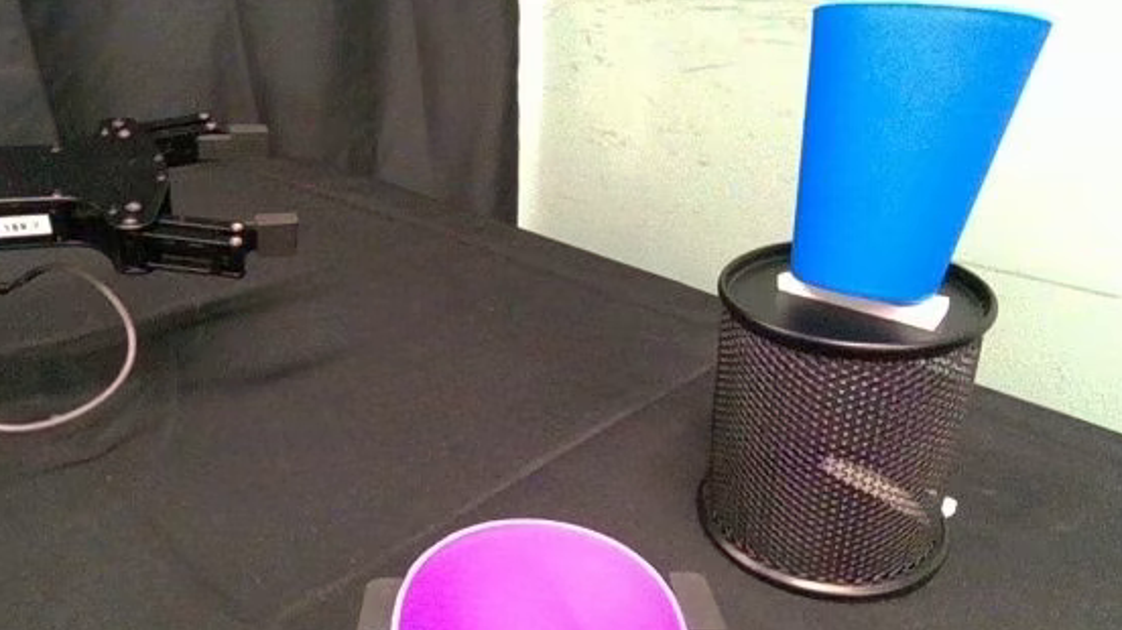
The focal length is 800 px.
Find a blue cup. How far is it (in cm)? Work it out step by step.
Location: (909, 143)
Endpoints: (898, 319), (933, 2)
Apparent span = √((933 − 898)² + (319 − 2)²) = 319 px
Physical span ≈ 9.1 cm
Depth = focal length × physical span / apparent span = 800 × 9.1 / 319 = 22.8 cm
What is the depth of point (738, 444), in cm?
27.4
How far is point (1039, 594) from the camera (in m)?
0.271
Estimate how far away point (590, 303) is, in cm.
50.2
